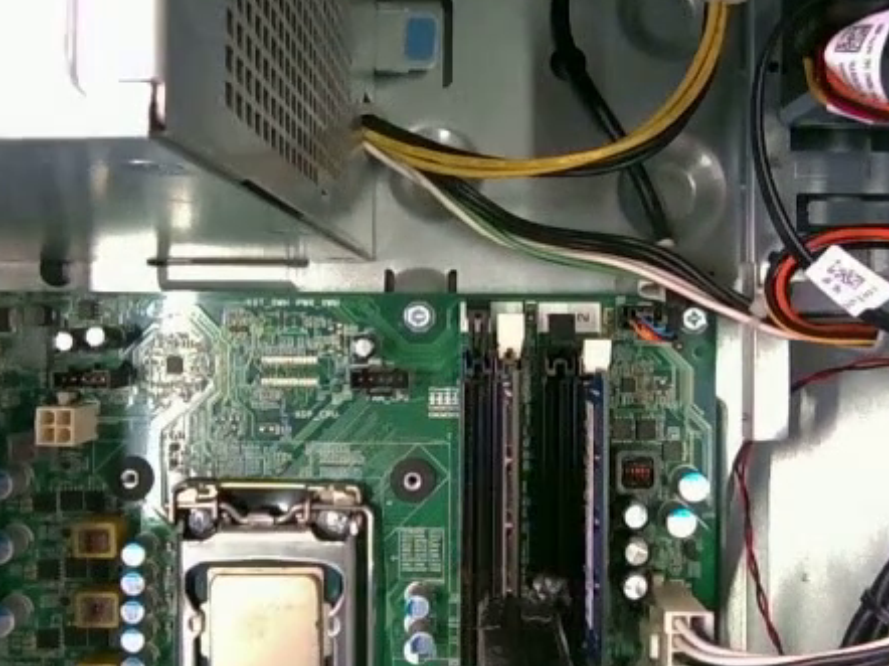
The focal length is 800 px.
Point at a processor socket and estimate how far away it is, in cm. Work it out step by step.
Position in the image: (274, 558)
Opposite edges: (177, 608), (372, 605)
Size in pixels = sqrt((372 - 177)**2 + (608 - 605)**2) = 195 px
True size ~ 5.0 cm
Depth = focal length * true size / size in pixels = 800 * 5.0 / 195 = 20.5 cm
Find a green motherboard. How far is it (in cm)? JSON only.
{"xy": [131, 520], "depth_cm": 20.9}
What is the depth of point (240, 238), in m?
0.16
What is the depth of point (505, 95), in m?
0.22
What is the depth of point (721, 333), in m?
0.22
